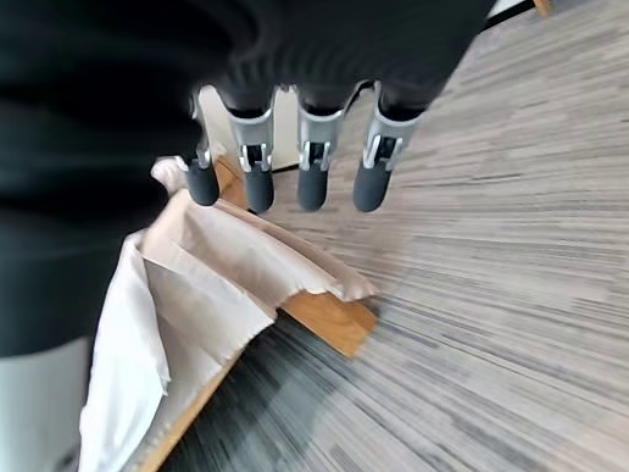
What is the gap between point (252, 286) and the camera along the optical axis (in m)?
0.728

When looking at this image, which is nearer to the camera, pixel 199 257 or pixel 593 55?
pixel 199 257

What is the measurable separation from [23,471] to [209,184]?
0.122 metres

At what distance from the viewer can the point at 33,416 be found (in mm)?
63

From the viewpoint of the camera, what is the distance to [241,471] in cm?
85.3

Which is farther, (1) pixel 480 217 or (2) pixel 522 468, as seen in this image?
(1) pixel 480 217

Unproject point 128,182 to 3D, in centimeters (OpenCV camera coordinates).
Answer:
(-3.0, -0.9, 6.0)

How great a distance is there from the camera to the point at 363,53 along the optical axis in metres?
0.080

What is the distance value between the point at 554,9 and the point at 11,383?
1.599m

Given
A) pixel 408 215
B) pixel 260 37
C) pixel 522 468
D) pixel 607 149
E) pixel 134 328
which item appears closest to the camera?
pixel 260 37

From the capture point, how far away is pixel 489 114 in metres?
1.144

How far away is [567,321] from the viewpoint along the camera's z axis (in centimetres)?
61.7

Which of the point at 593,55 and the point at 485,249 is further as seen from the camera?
the point at 593,55

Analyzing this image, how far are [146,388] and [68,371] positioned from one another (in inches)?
24.85

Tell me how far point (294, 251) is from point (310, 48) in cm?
65.8

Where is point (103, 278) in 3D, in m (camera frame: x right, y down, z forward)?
(-0.038, 0.008, 0.066)

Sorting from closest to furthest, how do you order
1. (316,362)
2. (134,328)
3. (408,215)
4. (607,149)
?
(134,328), (607,149), (316,362), (408,215)

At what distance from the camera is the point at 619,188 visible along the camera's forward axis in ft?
2.339

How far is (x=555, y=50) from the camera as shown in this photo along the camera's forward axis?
44.43 inches

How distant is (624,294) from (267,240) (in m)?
0.537

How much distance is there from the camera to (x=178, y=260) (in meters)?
0.676

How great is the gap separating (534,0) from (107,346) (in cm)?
150.9

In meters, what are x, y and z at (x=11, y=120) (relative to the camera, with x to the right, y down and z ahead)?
(-0.037, -0.014, 0.045)
